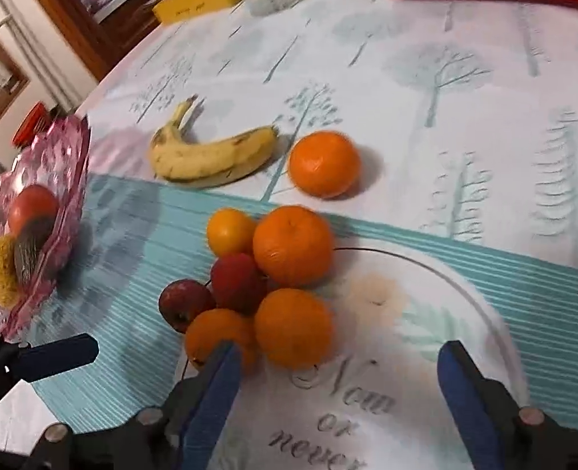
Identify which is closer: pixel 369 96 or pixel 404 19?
pixel 369 96

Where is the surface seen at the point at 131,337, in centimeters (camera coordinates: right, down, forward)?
(-11.8, 7.3, 23.2)

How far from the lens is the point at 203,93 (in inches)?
14.04

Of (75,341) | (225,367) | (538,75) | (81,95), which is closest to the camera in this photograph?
(225,367)

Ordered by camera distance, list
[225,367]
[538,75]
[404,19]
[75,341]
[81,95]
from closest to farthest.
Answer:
[225,367] → [75,341] → [538,75] → [404,19] → [81,95]

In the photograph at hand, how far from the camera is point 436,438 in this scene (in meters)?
0.140

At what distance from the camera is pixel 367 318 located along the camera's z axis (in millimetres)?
183

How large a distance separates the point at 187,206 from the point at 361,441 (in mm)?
211

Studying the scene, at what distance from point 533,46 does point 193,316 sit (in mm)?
379

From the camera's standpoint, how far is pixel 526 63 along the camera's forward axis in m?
0.238

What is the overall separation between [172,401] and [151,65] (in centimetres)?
52.3

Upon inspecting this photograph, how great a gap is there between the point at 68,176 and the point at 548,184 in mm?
449

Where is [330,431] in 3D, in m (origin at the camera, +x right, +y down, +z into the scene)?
(0.019, 0.101, 0.160)

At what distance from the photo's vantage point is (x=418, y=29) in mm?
303

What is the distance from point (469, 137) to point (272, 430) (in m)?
0.229

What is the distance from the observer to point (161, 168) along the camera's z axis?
0.270 meters

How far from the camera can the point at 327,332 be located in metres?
0.161

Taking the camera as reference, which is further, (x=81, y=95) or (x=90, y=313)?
(x=81, y=95)

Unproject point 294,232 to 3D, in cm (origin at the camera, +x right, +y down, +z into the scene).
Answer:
(0.3, -0.1, 18.2)

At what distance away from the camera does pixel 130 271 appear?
0.262 m

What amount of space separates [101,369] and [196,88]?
0.304m

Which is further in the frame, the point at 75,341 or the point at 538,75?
the point at 538,75

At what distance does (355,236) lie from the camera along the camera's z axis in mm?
210
